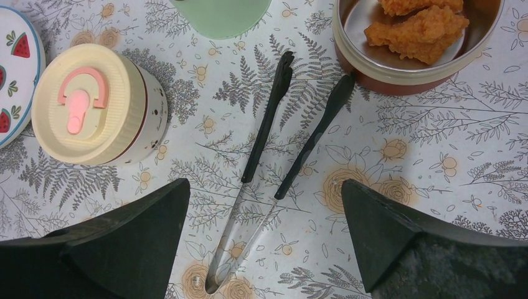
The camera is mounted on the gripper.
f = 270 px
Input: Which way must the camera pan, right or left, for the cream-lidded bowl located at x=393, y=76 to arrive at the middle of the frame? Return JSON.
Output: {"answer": "right"}
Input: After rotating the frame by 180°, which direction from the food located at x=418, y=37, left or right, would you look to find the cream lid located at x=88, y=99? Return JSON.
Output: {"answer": "right"}
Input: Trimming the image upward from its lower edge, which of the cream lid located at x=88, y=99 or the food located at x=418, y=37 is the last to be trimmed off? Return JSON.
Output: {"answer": "the food"}
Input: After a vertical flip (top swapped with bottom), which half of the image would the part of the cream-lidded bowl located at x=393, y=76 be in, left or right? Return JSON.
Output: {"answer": "right"}
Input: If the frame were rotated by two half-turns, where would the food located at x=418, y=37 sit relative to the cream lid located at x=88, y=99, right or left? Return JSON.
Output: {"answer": "right"}
